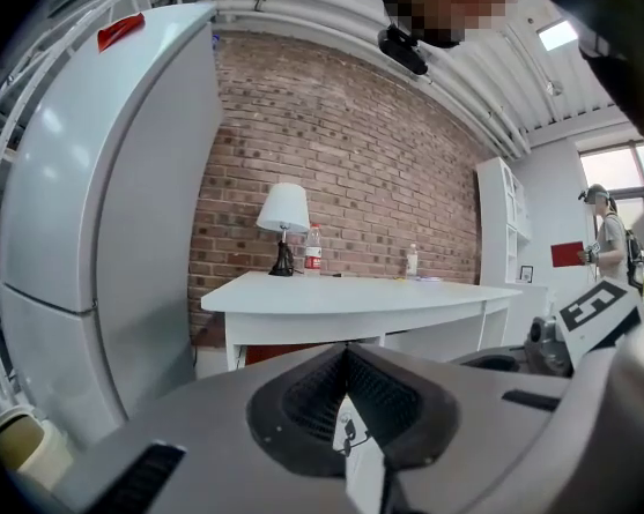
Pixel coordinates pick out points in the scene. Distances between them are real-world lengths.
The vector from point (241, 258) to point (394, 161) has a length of one thousand eighty-seven millimetres.
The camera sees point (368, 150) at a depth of nine hundred fifty-nine millimetres.
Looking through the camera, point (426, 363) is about sixty-six millimetres away.
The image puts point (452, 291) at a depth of four hundred ninety-seven millimetres.
